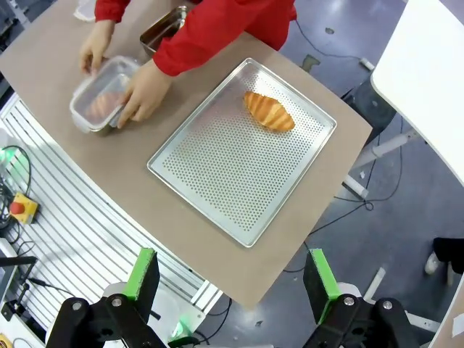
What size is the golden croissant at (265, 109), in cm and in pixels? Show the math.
True size ≈ 14.4 cm
Opposite edges: (245, 93), (290, 129)
Size in the image = √((290 - 245)² + (129 - 93)²) = 58 px
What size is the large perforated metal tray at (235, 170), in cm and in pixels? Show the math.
True size ≈ 30.9 cm
Opposite edges: (195, 109), (294, 187)
Size in the image = √((294 - 195)² + (187 - 109)²) = 126 px
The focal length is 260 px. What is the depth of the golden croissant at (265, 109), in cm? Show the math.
Depth = focal length · true size / size in the image = 260 · 14.4 / 58 = 64.6 cm
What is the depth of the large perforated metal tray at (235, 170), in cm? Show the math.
Depth = focal length · true size / size in the image = 260 · 30.9 / 126 = 63.8 cm
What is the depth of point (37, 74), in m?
0.614
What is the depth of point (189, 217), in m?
0.585
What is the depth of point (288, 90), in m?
0.676
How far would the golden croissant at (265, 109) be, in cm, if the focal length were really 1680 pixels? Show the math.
Depth = focal length · true size / size in the image = 1680 · 14.4 / 58 = 417.1 cm
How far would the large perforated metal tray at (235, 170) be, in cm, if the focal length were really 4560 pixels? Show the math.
Depth = focal length · true size / size in the image = 4560 · 30.9 / 126 = 1118.3 cm
